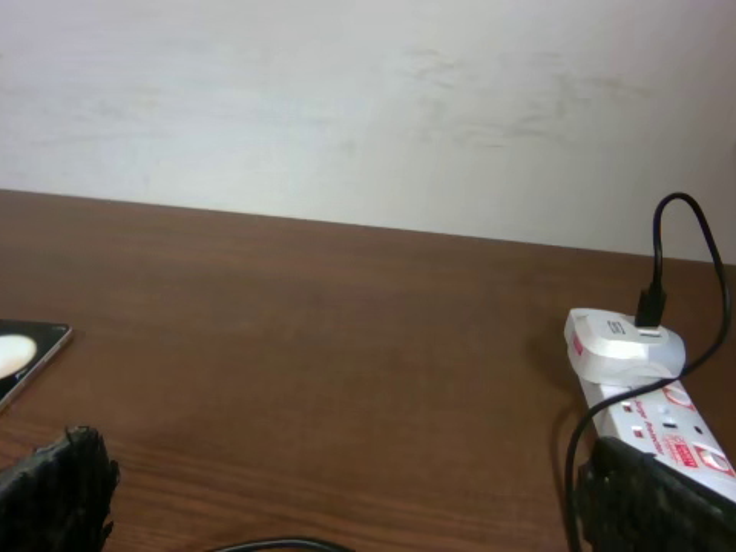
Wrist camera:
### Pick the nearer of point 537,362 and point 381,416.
point 381,416

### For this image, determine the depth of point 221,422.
approximately 328 millimetres

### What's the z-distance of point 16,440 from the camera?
approximately 302 millimetres

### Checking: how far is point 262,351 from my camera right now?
approximately 398 millimetres

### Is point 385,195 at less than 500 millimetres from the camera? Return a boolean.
false

